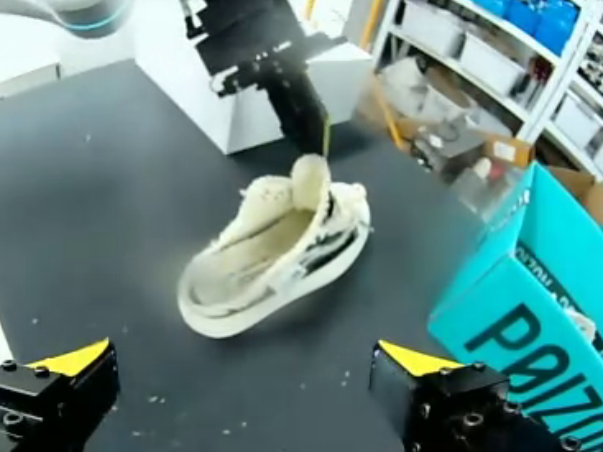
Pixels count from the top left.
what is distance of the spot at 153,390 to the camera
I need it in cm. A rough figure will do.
27 centimeters
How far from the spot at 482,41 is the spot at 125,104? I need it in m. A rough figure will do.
1.99 meters
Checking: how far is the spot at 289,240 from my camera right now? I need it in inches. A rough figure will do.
14 inches
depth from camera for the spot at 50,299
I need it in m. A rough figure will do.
0.28 meters
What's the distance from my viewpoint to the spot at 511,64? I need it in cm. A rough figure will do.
158 centimeters
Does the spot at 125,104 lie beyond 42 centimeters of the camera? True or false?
true
